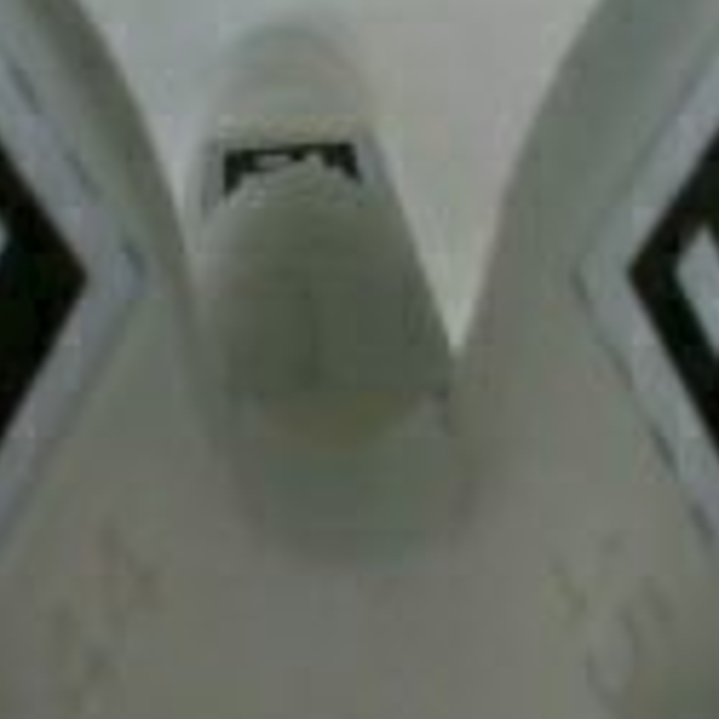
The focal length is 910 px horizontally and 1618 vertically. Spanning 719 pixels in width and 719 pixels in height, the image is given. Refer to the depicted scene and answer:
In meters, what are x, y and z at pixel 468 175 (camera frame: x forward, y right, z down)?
(0.179, 0.021, -0.020)

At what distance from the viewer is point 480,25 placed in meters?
0.173

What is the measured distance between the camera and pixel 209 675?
0.068m

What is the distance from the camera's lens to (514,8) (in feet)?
0.567

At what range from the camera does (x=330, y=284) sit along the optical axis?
102 millimetres

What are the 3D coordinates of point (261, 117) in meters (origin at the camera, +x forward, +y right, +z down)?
(0.146, -0.016, -0.022)

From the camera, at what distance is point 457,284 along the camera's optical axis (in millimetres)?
183

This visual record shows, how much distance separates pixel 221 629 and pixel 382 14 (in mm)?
114

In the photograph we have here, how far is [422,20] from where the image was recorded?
171mm

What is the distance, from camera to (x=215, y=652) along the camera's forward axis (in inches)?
2.65

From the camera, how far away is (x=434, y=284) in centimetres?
18.3

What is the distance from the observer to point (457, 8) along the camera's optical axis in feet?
0.562

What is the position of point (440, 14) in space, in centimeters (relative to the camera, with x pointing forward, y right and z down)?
(17.1, 1.5, -3.6)
